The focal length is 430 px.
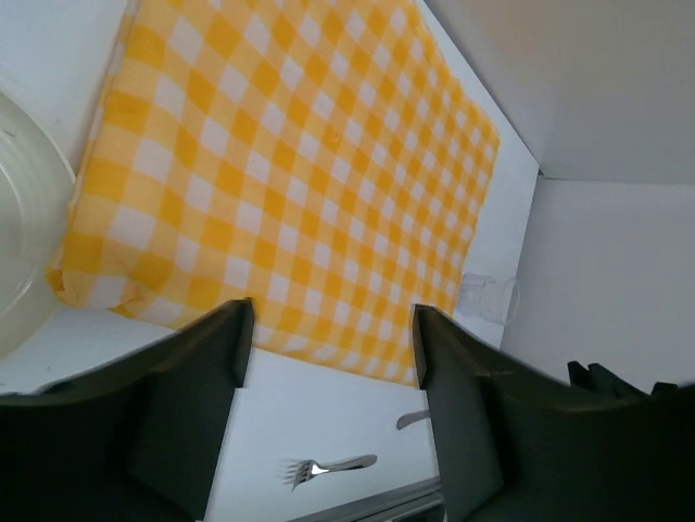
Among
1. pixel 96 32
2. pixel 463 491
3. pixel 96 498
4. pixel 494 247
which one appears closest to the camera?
pixel 96 498

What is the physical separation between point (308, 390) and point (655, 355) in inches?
28.58

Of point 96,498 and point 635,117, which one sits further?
point 635,117

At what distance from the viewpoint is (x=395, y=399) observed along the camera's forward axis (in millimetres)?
663

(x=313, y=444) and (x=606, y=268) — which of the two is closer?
(x=313, y=444)

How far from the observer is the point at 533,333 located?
97.9 centimetres

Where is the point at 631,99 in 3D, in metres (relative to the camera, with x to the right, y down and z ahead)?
(0.436, -0.254, 0.648)

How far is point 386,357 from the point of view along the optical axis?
0.591 m

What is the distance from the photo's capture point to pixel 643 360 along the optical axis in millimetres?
840

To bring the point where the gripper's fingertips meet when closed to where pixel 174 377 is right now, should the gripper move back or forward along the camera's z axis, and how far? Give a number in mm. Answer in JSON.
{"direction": "back", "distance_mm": 58}

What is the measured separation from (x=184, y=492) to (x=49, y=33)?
12.28 inches

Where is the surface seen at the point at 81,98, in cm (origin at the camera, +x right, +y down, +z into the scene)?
(-18.5, -11.6, 29.4)

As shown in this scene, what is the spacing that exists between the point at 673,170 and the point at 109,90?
952 mm

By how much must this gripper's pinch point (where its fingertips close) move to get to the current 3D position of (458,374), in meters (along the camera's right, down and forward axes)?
(0.031, 0.008, -0.054)

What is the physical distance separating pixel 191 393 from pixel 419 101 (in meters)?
0.556

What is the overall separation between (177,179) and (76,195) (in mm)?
71

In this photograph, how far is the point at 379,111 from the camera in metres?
0.520

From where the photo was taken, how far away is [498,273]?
0.907 metres

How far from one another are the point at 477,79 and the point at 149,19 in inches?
21.99

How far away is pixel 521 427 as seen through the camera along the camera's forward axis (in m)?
0.060

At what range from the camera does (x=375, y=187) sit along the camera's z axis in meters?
0.537

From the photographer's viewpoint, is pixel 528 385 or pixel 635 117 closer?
pixel 528 385

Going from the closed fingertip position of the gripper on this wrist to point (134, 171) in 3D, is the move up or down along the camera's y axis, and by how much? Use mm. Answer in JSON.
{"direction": "up", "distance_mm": 80}

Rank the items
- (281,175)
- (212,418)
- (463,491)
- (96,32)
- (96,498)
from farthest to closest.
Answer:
(281,175) > (96,32) > (212,418) > (463,491) > (96,498)

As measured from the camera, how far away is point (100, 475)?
66 mm

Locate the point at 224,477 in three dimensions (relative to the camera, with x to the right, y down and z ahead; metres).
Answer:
(-0.124, 0.214, 0.427)

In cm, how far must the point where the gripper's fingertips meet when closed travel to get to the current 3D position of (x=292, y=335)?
30.2
